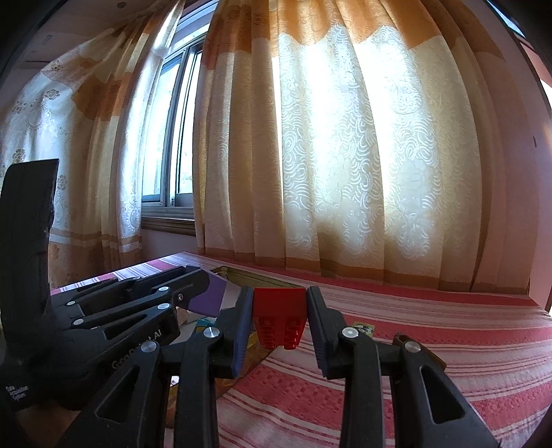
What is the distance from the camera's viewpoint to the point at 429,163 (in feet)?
1.163

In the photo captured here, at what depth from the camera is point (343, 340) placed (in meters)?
0.072

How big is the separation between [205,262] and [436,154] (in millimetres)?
676

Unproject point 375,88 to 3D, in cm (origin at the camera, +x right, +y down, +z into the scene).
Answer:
(23.5, -36.2, 38.0)

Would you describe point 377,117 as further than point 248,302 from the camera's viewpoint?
Yes

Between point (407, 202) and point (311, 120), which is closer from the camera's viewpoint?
point (407, 202)

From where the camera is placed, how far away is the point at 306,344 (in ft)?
0.863

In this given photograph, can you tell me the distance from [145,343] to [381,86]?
0.595 meters

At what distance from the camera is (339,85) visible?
1.328 feet

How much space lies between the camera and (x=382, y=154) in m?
0.415

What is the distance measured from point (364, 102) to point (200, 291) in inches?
19.24

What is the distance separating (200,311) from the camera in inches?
6.30

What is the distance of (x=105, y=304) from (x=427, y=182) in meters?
0.544

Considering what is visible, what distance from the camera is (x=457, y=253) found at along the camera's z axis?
1.217 feet

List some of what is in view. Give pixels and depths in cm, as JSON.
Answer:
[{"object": "striped cloth", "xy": [431, 345], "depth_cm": 22.4}, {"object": "red brick", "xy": [280, 315], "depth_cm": 11.0}]

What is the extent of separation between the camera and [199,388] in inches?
1.88

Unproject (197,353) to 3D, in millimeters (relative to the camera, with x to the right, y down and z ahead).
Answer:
(-29, 41, 64)
